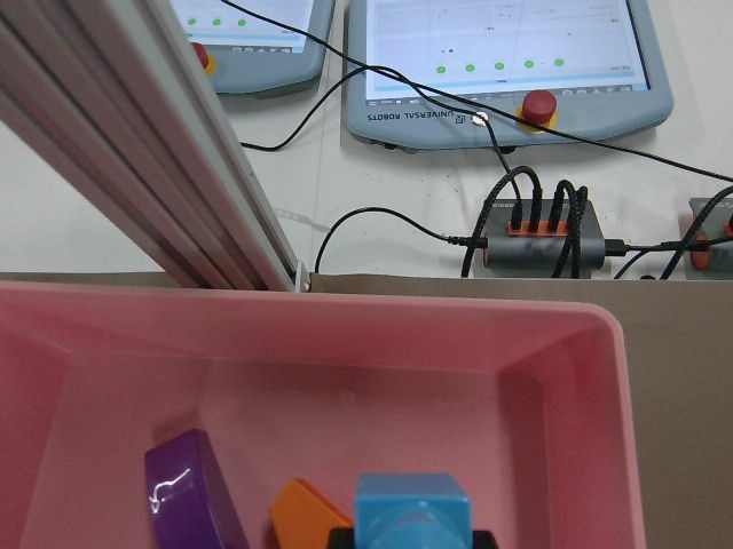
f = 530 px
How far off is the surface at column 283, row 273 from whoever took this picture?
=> 11.7 inches
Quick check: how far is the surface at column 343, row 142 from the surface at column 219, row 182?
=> 13.6 inches
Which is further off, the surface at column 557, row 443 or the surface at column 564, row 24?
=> The surface at column 564, row 24
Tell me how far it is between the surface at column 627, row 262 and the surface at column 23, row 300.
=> 17.1 inches
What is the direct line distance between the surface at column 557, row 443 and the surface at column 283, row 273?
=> 7.0 inches
